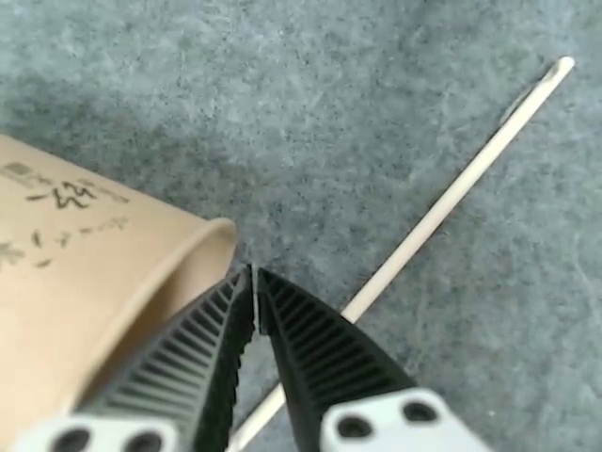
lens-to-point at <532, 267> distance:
163 mm
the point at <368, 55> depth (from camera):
152 mm
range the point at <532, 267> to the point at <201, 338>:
131 mm
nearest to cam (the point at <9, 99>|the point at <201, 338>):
the point at <201, 338>
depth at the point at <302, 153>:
151 mm
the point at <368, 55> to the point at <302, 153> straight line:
42 mm
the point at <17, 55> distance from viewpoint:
142 mm
